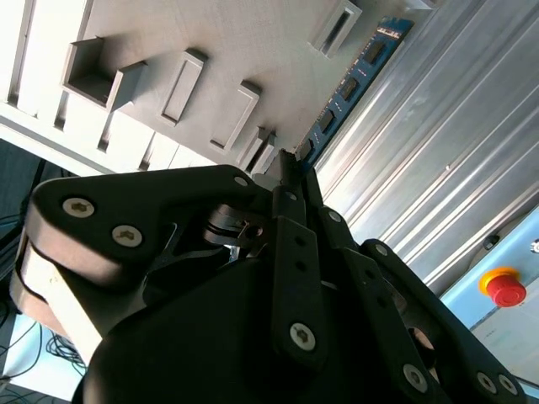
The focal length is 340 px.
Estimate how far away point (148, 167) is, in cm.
30.8
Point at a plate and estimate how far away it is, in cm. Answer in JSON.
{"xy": [168, 34], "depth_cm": 24.4}
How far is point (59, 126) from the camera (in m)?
0.293
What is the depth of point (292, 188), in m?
0.136
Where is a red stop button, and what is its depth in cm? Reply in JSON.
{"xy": [505, 285], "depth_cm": 29.6}
